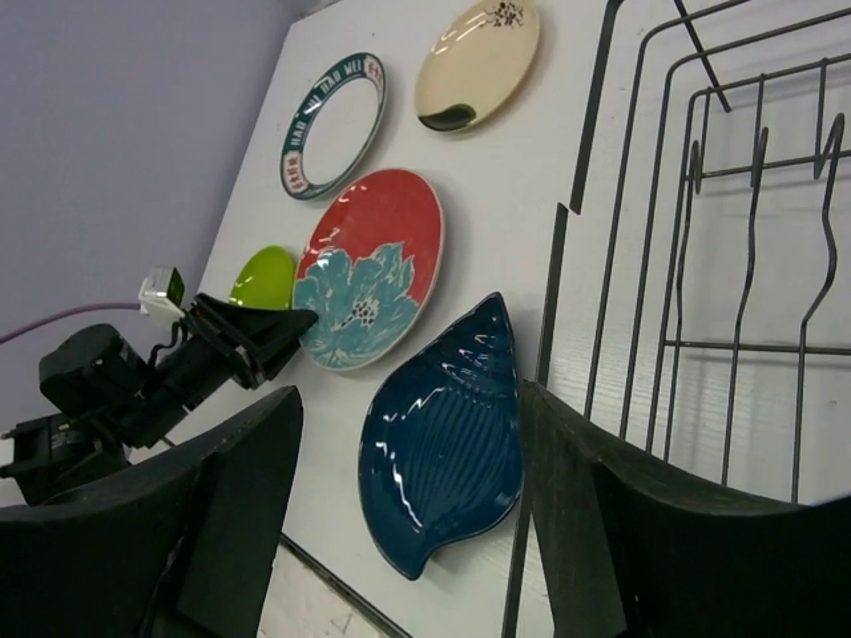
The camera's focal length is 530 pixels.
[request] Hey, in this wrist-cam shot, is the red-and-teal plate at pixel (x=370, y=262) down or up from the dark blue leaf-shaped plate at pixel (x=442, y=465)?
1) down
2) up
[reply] 2
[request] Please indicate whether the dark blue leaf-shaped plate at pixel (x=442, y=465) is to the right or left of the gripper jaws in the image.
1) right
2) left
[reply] 1
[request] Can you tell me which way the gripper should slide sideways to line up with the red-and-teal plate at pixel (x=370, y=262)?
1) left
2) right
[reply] 1
